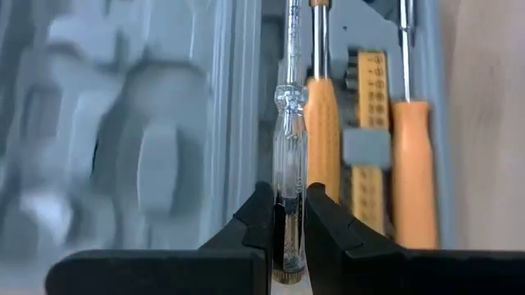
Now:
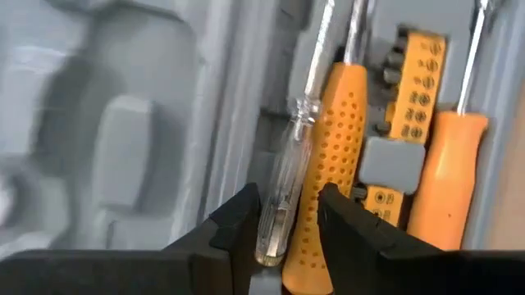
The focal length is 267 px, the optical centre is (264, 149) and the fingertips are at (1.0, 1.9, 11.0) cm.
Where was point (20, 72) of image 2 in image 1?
[80, 115]
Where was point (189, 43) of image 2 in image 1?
[199, 82]
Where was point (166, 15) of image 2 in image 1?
[181, 65]
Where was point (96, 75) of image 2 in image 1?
[132, 114]
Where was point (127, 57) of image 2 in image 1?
[154, 98]
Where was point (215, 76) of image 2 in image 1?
[222, 99]
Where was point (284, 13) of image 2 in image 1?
[265, 54]
